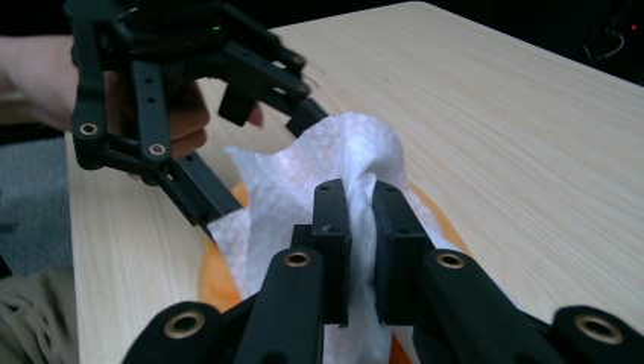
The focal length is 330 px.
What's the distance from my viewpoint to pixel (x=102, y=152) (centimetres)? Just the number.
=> 12.0
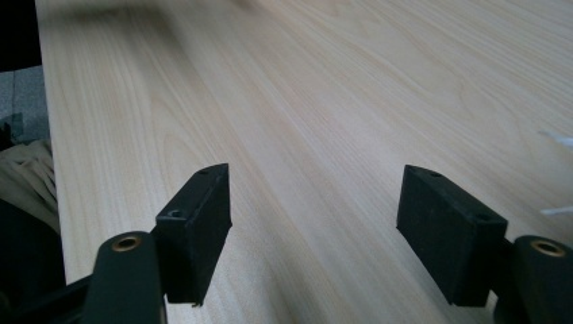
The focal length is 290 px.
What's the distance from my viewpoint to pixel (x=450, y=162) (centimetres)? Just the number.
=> 15.9
